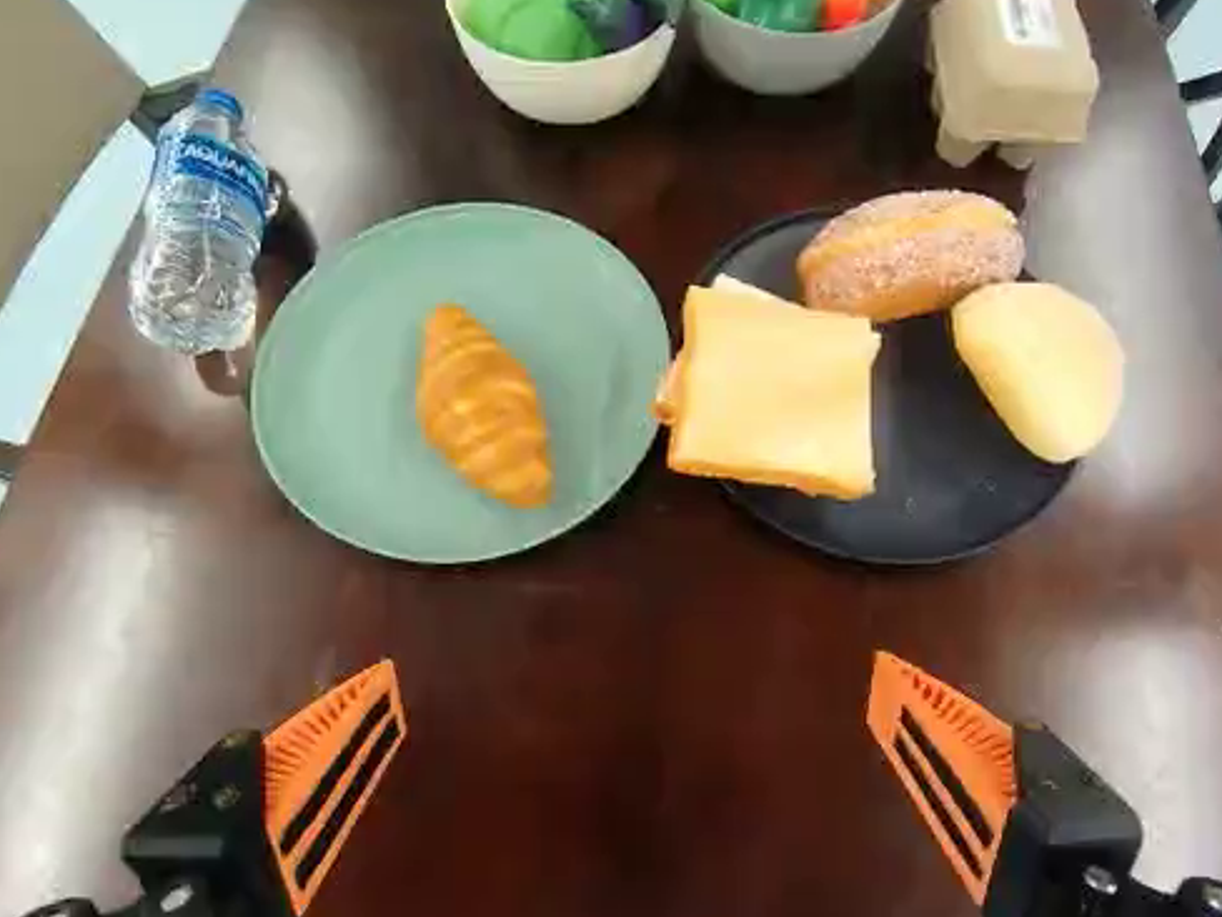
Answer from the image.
### Sanity check: how long is the croissant at (484, 407) really? Reply in plain English.
The estimate for the length of the croissant at (484, 407) is 11.0 centimeters.

### teleop here, will the croissant at (484, 407) fit between the pads at 3 centimeters open?
no

### Find the distance between the green plate at (334, 437) and the croissant at (484, 407). Reply in plain English.
distance from the green plate at (334, 437) to the croissant at (484, 407) is roughly 11.0 centimeters

### The green plate at (334, 437) — depth? Reply in plain English.
From the viewpoint of this photo, the green plate at (334, 437) is 36.8 centimeters away.

### How far is the croissant at (484, 407) from where the picture was taken? Reply in plain English.
In this image, the depth of the croissant at (484, 407) is roughly 33.0 centimeters.

